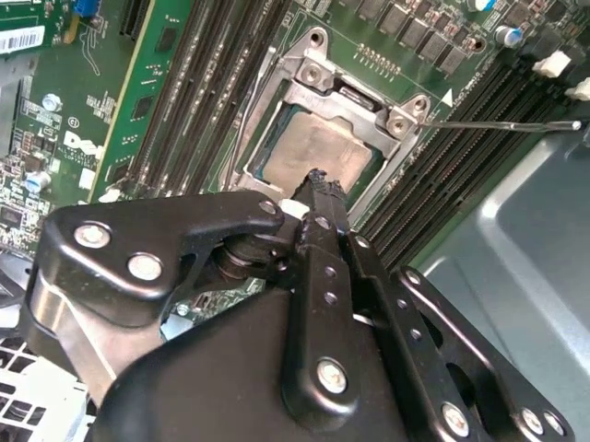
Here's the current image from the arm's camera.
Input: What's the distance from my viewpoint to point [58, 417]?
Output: Depth: 22.1 cm.
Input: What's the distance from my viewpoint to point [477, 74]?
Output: Depth: 16.0 cm.
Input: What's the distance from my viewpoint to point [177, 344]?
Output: Depth: 6.2 cm.
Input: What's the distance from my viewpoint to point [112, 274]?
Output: Depth: 6.3 cm.
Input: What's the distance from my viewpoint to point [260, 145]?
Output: Depth: 17.5 cm.
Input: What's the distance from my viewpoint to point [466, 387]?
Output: Depth: 9.5 cm.
